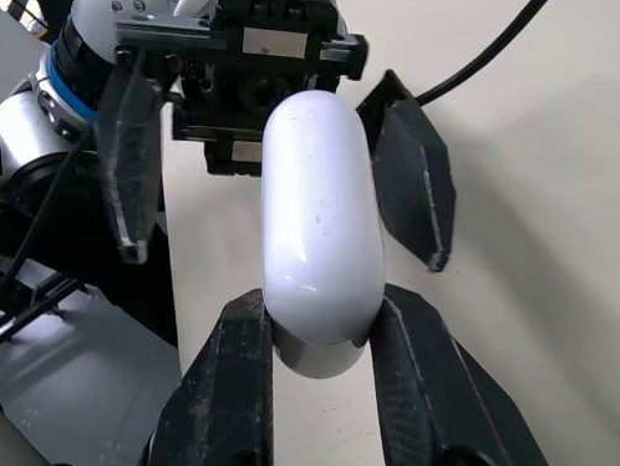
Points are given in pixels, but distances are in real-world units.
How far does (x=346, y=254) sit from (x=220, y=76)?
0.104 meters

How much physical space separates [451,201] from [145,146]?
0.079m

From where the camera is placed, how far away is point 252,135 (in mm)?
175

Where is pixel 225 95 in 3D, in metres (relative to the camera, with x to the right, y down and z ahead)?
(-0.029, -0.047, 0.164)

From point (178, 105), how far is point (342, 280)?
11.4cm

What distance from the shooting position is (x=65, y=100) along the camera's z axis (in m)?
0.293

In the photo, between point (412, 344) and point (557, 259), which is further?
point (557, 259)

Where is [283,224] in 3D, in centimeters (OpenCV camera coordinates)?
(-0.5, -0.1, 8.3)

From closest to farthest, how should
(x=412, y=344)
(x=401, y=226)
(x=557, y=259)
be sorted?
(x=412, y=344)
(x=401, y=226)
(x=557, y=259)

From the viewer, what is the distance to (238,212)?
33.1 cm

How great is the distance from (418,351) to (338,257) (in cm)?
1.9

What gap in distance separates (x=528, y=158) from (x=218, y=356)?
21.9cm

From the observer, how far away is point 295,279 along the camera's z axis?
0.078m

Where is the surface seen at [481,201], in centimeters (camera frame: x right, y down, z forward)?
(8.3, -1.5, 24.2)

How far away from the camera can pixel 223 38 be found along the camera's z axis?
0.482ft

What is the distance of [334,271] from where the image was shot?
7.8cm

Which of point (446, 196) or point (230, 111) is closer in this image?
point (446, 196)

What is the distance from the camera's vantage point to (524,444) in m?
0.061

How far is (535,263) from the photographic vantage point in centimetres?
21.0

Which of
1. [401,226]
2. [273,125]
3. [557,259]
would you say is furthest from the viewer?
[557,259]

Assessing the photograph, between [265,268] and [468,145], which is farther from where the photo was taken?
[468,145]

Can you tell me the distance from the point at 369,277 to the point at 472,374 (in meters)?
0.022

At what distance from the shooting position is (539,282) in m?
0.204
